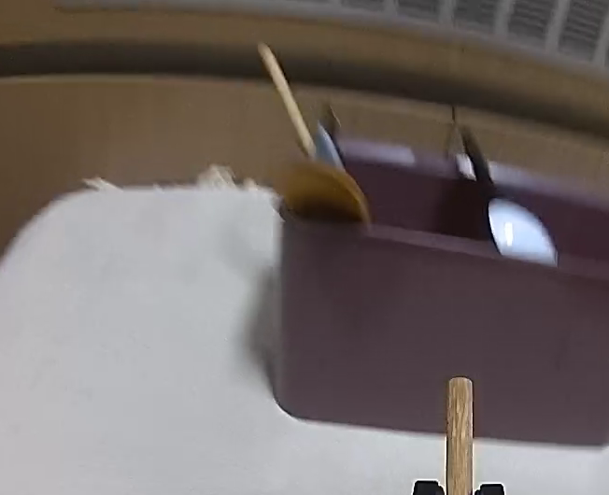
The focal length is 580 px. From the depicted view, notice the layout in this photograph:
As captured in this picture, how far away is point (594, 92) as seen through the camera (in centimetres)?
37.2

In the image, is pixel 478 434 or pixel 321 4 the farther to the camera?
pixel 321 4

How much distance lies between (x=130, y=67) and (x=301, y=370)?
0.913 ft

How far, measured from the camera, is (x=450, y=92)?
39.3 cm

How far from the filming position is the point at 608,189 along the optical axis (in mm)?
409

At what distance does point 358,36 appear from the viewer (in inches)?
14.83

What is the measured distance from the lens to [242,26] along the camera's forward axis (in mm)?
381

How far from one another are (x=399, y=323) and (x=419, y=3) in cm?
23.7

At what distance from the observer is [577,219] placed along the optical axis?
0.907 feet

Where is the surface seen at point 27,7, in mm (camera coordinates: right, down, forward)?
(-222, -188, 380)

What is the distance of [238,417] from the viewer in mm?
258

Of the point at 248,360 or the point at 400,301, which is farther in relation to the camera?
the point at 248,360

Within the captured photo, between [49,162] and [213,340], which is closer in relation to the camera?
[213,340]

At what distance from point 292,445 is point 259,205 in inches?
8.33

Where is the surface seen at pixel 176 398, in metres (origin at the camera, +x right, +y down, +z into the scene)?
(-0.064, 0.069, 0.266)

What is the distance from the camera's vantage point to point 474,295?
222 mm

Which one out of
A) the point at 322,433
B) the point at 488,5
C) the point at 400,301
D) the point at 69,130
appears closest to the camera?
the point at 400,301

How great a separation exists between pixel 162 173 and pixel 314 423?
0.258 m

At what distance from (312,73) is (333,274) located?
0.716 feet

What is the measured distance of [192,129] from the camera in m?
0.424

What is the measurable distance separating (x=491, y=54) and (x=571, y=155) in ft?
0.337

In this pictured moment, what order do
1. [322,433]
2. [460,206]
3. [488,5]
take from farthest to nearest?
[488,5], [460,206], [322,433]

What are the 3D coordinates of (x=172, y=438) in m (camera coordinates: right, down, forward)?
(-0.063, 0.082, 0.246)
